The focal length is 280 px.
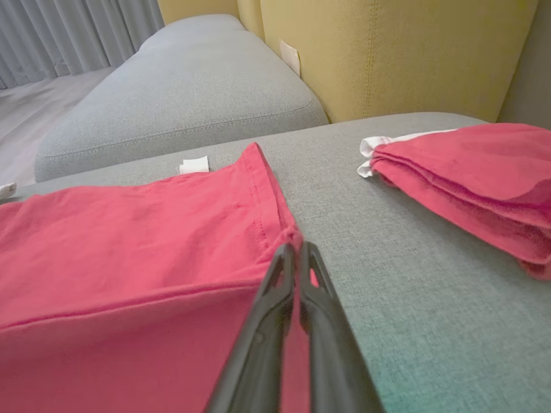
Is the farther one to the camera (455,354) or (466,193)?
(466,193)

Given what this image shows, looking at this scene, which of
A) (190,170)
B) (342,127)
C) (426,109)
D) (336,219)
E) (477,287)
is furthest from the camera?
(426,109)

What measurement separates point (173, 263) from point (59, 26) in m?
3.93

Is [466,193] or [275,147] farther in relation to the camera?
[275,147]

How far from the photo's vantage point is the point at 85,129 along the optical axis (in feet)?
1.72

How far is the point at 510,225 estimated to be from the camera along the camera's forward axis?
13.9cm

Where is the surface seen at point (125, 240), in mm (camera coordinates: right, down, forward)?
(-98, 22, 190)

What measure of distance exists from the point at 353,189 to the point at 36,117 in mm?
2502

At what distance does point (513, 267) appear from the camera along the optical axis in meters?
0.15

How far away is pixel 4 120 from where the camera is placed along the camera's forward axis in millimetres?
2070

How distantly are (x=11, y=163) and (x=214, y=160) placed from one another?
1.67 m

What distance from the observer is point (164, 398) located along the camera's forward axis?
0.12 metres

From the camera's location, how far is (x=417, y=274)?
15.3 centimetres

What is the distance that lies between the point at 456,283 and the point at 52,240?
0.850 ft

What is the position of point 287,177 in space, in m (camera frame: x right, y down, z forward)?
(0.011, -0.025, 0.248)

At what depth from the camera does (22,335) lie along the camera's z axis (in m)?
0.13

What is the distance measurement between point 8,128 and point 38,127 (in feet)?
0.95

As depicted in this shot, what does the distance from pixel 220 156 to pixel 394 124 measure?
0.21 meters

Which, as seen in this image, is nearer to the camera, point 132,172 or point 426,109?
point 132,172

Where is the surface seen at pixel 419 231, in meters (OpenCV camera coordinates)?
(0.094, 0.016, 0.179)

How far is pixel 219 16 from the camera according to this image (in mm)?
1962

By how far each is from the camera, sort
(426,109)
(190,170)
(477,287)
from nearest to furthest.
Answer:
(477,287) < (190,170) < (426,109)

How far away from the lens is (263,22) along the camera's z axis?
53.63 inches
